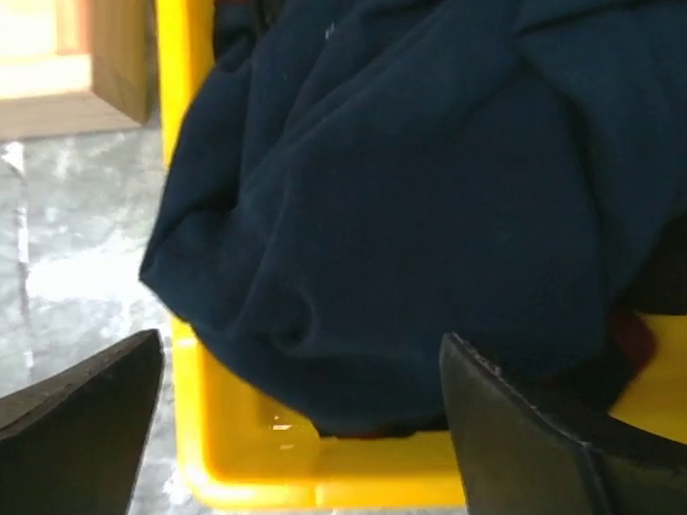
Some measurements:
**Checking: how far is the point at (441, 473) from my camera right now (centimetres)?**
Approx. 19 centimetres.

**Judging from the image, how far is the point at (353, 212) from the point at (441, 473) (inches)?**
Approx. 4 inches.

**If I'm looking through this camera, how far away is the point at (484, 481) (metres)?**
Approx. 0.11 metres.

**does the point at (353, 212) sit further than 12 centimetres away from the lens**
Yes.

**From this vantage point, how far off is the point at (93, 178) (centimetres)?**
Approx. 27 centimetres.

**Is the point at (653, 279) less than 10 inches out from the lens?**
Yes.

